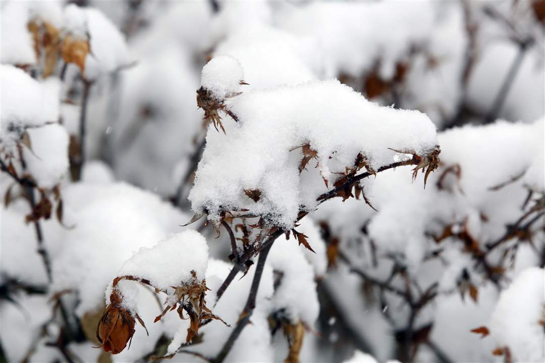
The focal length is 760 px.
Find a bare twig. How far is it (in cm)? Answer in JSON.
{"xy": [82, 132], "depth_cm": 52.6}
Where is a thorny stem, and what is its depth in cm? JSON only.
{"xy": [361, 177], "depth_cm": 31.9}
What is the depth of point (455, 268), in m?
0.49
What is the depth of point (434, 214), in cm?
50.3
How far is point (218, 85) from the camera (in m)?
0.30
